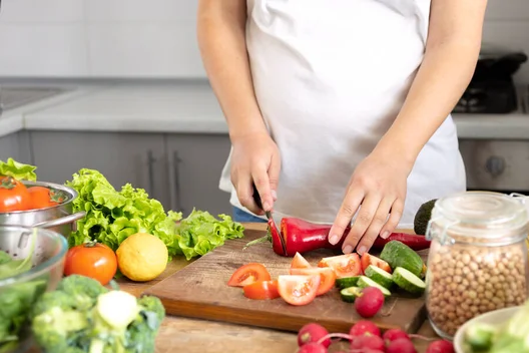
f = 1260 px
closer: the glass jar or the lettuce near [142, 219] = glass jar
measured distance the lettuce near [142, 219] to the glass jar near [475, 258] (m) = 0.5
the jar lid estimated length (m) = 0.1
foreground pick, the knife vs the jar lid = jar lid
